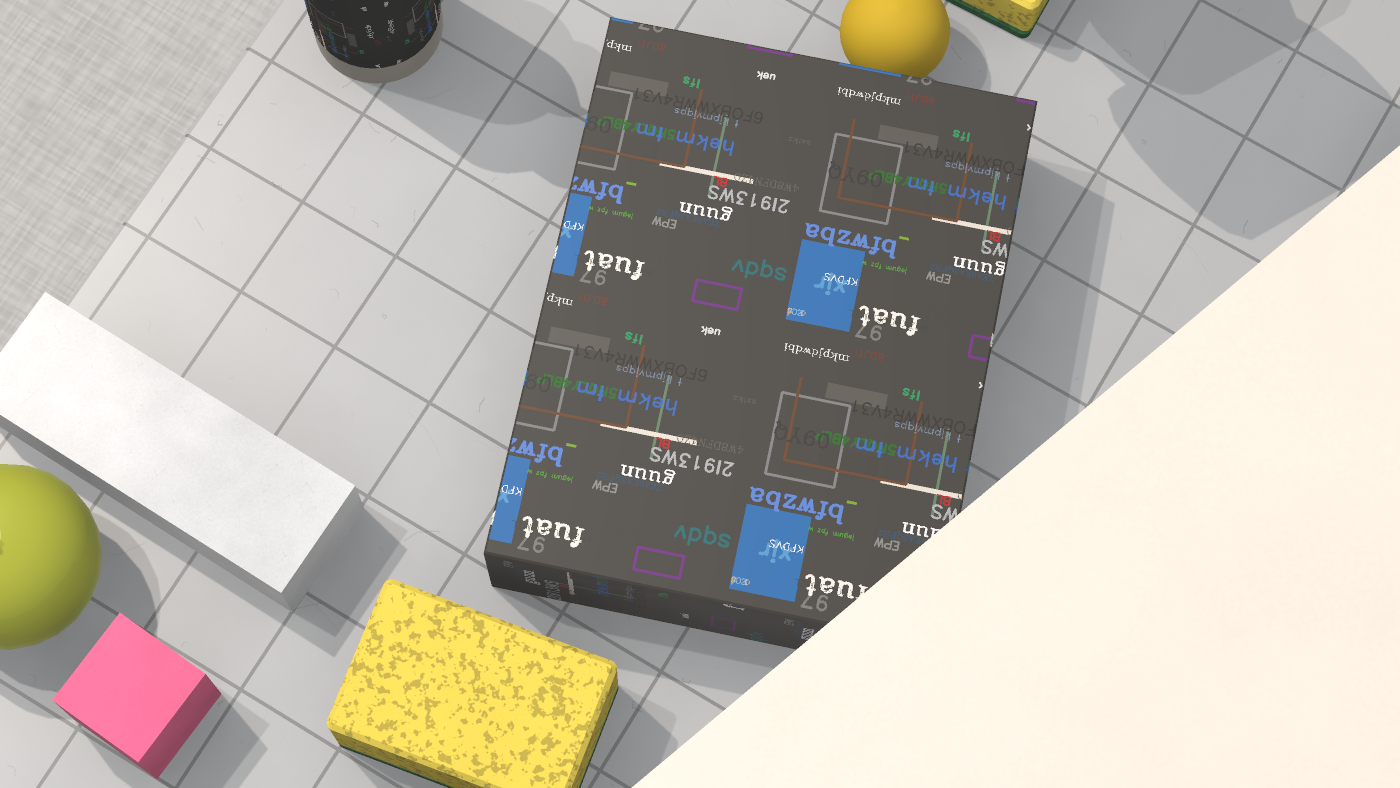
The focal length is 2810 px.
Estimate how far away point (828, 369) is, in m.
1.017
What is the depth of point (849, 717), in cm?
41.7
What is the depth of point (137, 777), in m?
1.026
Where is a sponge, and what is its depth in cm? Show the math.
Pixel: (470, 697)
Endpoints: (353, 658), (595, 748)
Span in pixels = √((595 − 353)² + (748 − 658)²) = 258 px
Actual span ≈ 9.2 cm
Depth = focal length × actual span / span in pixels = 2810 × 9.2 / 258 = 100.2 cm
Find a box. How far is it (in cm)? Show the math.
Pixel: (757, 335)
Endpoints: (702, 629), (820, 58)
Span in pixels = √((820 − 702)² + (629 − 58)²) = 583 px
Actual span ≈ 21.8 cm
Depth = focal length × actual span / span in pixels = 2810 × 21.8 / 583 = 105.1 cm
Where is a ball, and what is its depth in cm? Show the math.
Pixel: (895, 35)
Endpoints: (840, 39), (948, 39)
Span in pixels = 948 − 840 = 108 px
Actual span ≈ 4.1 cm
Depth = focal length × actual span / span in pixels = 2810 × 4.1 / 108 = 106.7 cm
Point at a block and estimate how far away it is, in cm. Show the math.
Pixel: (172, 452)
Endpoints: (132, 509), (206, 393)
Span in pixels = √((206 − 132)² + (509 − 393)²) = 138 px
Actual span ≈ 5.0 cm
Depth = focal length × actual span / span in pixels = 2810 × 5.0 / 138 = 101.8 cm
